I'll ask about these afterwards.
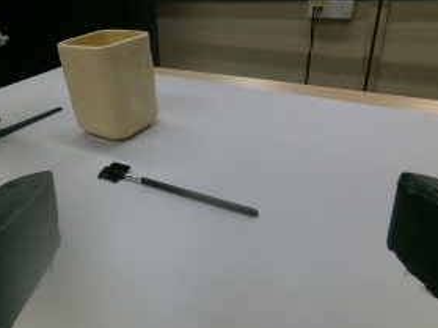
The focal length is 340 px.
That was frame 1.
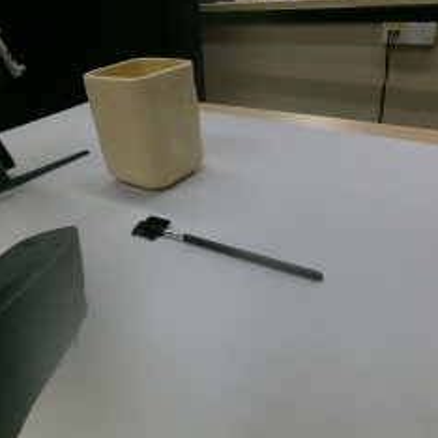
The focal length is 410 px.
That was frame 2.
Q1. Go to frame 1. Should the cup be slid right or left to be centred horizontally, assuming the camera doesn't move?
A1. right

